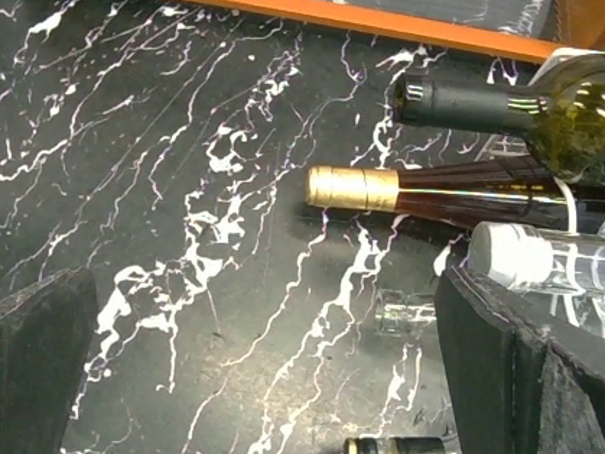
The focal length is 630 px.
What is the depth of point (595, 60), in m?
0.342
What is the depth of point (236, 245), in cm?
45.4
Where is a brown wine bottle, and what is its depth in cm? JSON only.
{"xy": [467, 194], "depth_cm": 43.2}
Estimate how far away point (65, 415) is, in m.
0.128
